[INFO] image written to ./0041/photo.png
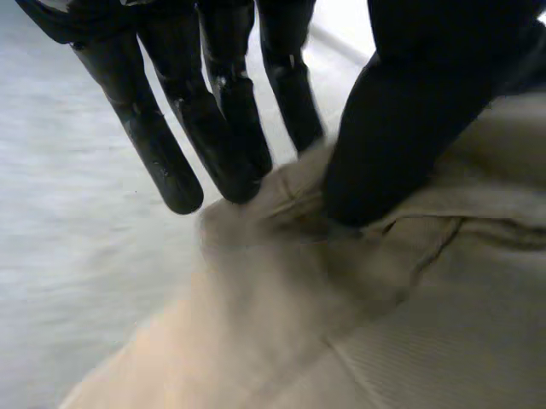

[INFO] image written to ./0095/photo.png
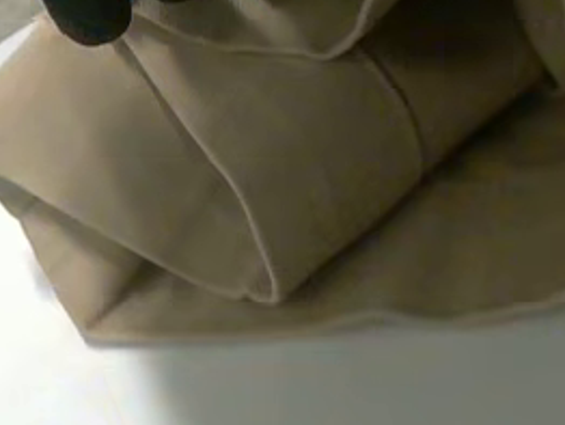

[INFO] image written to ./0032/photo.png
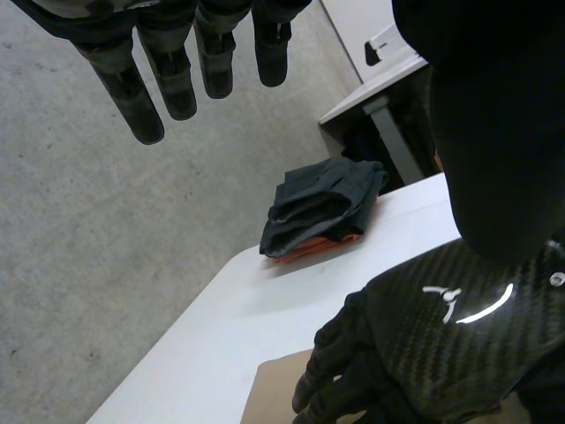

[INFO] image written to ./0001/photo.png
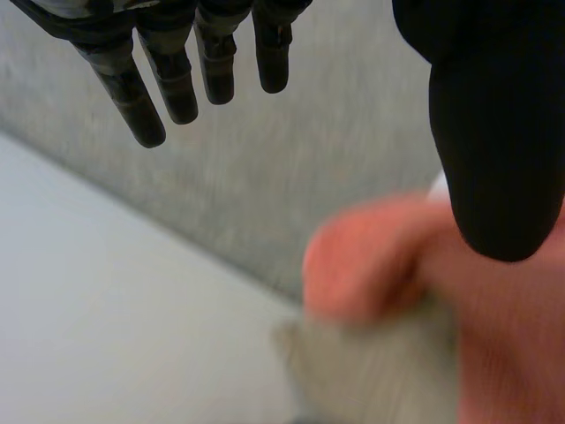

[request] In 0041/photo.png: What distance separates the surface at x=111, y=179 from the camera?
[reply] 31.7 in
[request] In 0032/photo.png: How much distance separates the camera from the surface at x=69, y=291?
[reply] 24.8 in
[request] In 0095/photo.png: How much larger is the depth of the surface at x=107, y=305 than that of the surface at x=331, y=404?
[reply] 2.1 in
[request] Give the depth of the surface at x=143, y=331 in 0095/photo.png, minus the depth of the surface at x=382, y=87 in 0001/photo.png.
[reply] -15.6 in
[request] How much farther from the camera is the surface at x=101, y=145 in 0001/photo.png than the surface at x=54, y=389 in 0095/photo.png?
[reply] 16.6 in
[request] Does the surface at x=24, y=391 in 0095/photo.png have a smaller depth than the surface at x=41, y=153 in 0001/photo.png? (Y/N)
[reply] Y
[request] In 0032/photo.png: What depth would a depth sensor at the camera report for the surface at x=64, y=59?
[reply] 30.2 in
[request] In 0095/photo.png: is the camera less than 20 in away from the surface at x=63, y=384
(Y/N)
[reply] Y
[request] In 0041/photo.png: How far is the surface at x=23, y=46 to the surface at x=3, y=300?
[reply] 34.7 in
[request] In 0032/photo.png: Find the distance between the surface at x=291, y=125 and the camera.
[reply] 59.5 in
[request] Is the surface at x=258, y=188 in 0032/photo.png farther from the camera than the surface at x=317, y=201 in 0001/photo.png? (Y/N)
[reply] Y
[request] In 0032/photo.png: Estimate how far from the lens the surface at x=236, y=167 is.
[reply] 44.1 in
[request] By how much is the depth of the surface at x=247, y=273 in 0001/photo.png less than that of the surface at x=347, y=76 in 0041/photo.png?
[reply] 56.7 in
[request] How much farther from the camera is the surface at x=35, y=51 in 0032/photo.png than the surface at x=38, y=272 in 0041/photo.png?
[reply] 5.3 in
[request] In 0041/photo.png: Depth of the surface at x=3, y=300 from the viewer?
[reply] 21.1 in
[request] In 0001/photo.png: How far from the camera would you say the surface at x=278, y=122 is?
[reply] 23.2 in
